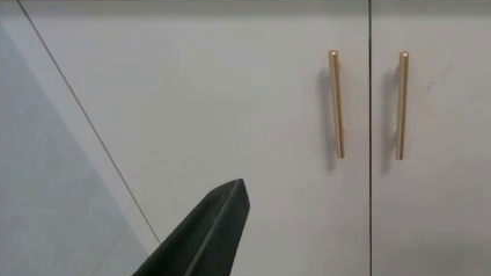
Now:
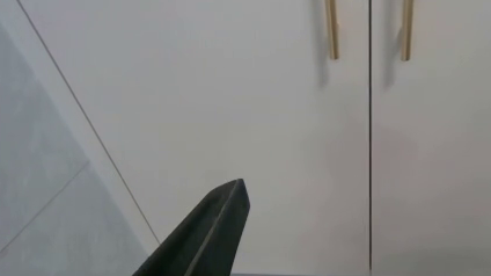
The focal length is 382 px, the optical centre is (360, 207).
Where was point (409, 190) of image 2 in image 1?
[404, 247]
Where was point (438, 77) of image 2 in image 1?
[427, 165]
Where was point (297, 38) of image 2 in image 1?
[310, 138]
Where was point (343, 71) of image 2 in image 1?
[348, 163]
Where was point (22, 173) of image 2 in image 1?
[81, 245]
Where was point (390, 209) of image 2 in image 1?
[388, 261]
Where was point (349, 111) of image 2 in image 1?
[352, 189]
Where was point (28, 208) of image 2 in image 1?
[85, 272]
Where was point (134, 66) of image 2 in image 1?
[174, 156]
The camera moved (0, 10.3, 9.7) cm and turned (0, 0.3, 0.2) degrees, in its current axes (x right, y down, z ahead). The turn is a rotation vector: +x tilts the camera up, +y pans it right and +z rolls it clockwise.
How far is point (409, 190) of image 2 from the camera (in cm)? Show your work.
Match in image 1: (404, 247)
Lens distortion: small
Corrected for the turn = (404, 247) rotated by (0, -0.3, -0.2) degrees = (402, 247)
Parallax in y = 247 − 190 = 57 px
Pixels from centre = 247 − 207 = 40 px
Depth = (focal length × move down − pixels from centre × move ahead) ÷ parallax = (382 × 10.3 − 40 × 9.7) ÷ 57 = (3934.6 − 388) ÷ 57 = 3546.6 ÷ 57 = 62.2 cm
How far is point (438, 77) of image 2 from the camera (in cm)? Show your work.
Match in image 1: (427, 165)
Lens distortion: small
Corrected for the turn = (427, 165) rotated by (0, -0.3, -0.2) degrees = (425, 165)
Parallax in y = 165 − 77 = 88 px
Pixels from centre = 165 − 207 = -42 px
Depth = (focal length × move down − pixels from centre × move ahead) ÷ parallax = (382 × 10.3 − (-42) × 9.7) ÷ 88 = (3934.6 − (-407.4)) ÷ 88 = 4342 ÷ 88 = 49.3 cm
